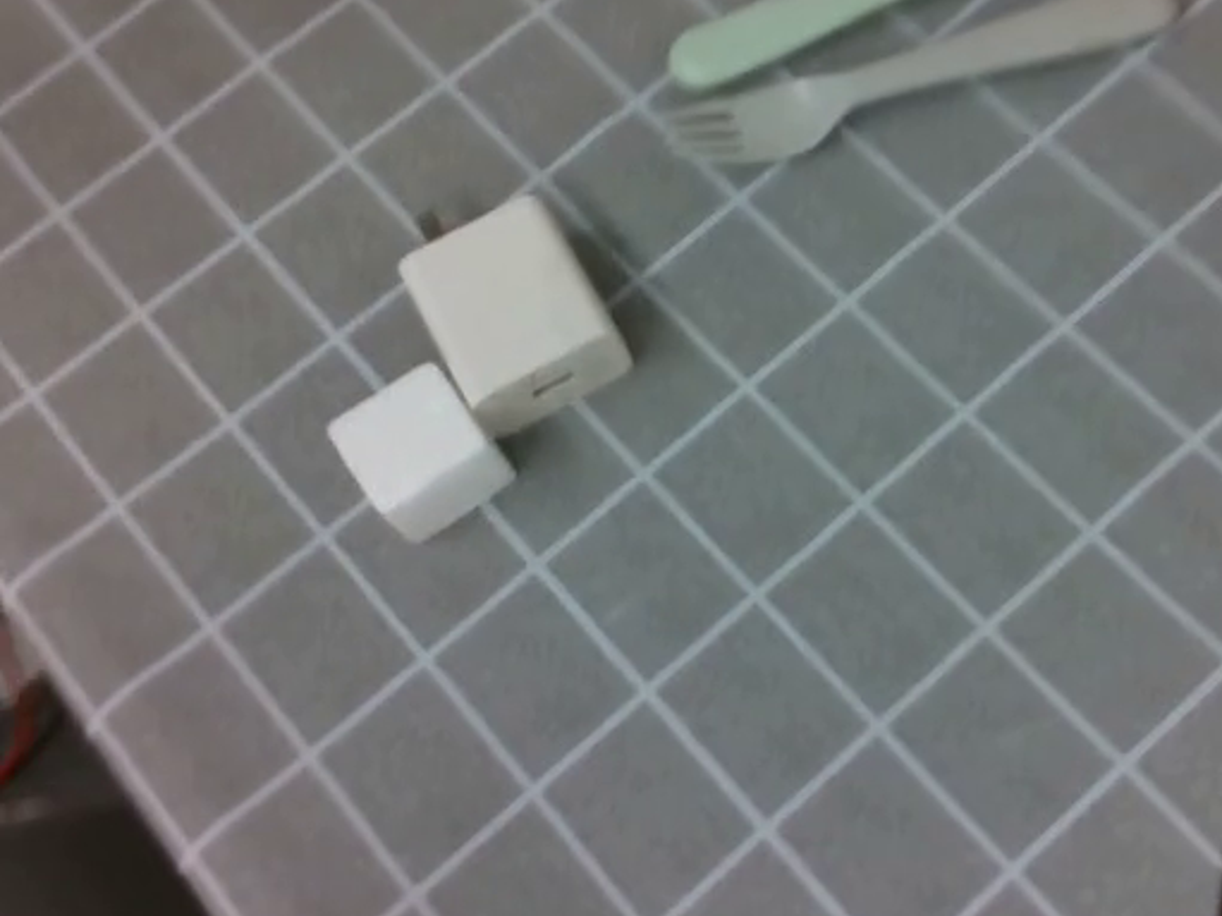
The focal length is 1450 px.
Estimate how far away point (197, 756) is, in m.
0.399
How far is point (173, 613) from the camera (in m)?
0.413
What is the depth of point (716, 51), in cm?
44.6
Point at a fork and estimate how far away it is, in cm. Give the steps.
Location: (773, 123)
Endpoints: (681, 149), (1176, 2)
Apparent size = √((1176 − 681)² + (149 − 2)²) = 516 px
Real size ≈ 15.9 cm
Depth = focal length × real size ÷ apparent size = 1450 × 15.9 ÷ 516 = 44.7 cm
